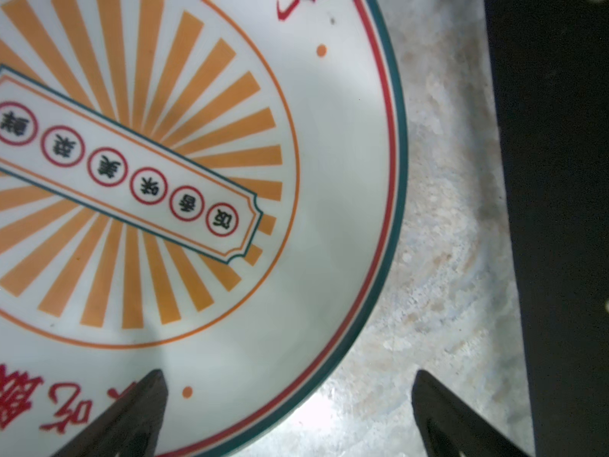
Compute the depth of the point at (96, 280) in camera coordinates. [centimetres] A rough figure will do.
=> 9 centimetres
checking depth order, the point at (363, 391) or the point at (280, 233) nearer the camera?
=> The point at (280, 233)
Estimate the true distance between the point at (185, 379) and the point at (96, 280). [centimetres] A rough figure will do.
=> 5 centimetres
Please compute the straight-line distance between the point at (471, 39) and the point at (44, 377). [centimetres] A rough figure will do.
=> 22 centimetres
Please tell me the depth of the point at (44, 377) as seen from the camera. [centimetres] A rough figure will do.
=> 8 centimetres
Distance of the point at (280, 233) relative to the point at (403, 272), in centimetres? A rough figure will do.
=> 7 centimetres
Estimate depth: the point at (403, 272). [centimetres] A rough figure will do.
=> 13 centimetres
